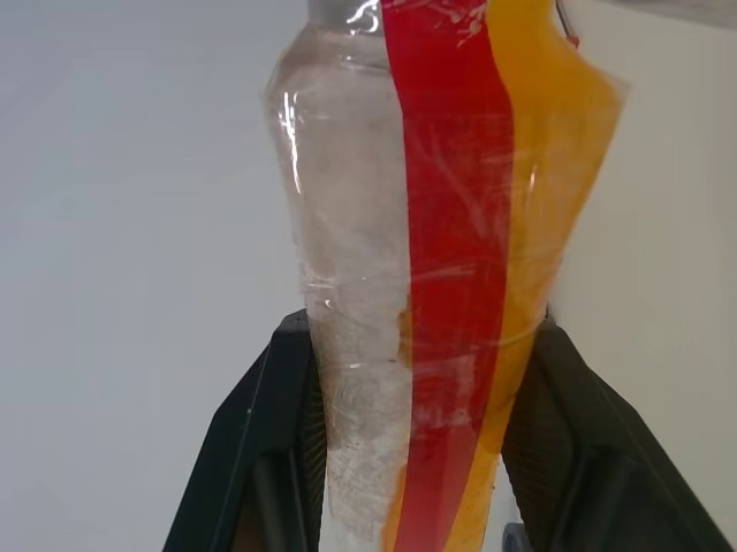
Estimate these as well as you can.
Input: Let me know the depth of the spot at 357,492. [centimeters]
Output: About 8.6 centimetres.
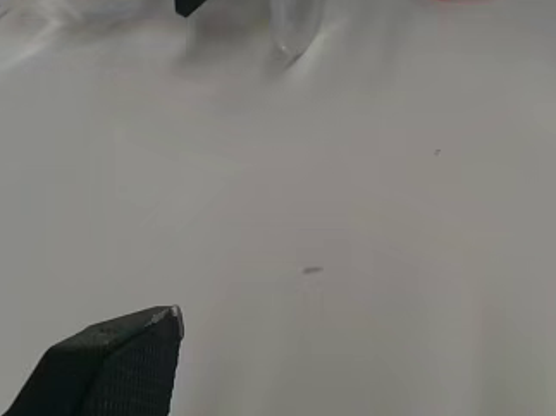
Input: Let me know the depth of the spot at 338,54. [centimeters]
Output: About 32.0 centimetres.
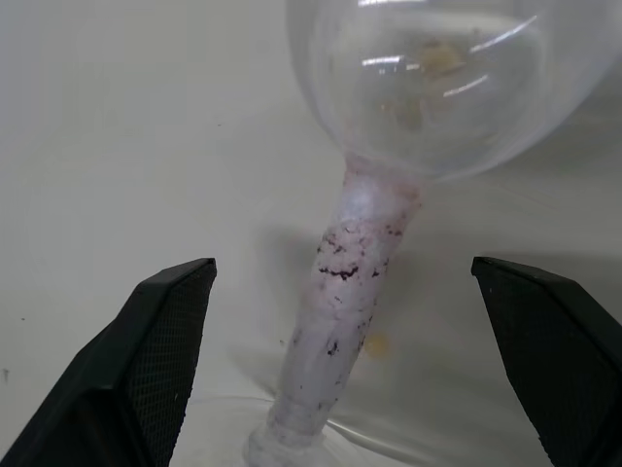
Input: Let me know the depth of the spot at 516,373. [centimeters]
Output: About 8.4 centimetres.
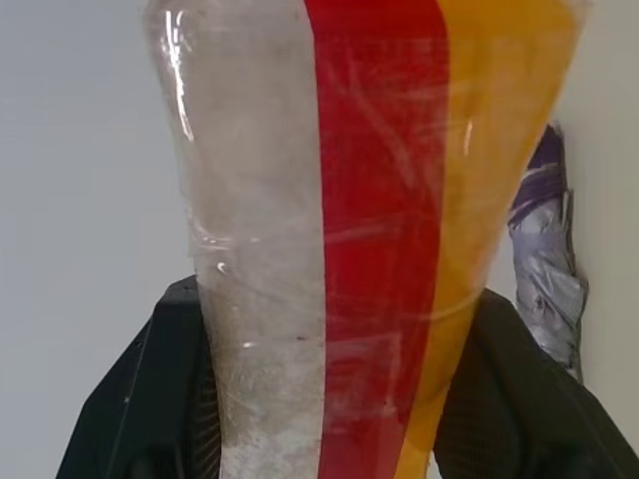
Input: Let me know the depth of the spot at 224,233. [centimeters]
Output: About 6.5 centimetres.
